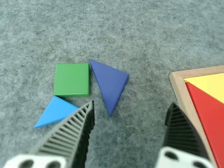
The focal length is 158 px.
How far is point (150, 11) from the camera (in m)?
0.226
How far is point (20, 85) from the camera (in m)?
0.165
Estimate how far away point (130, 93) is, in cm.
17.1
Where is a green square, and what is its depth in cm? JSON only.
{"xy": [71, 79], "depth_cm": 16.1}
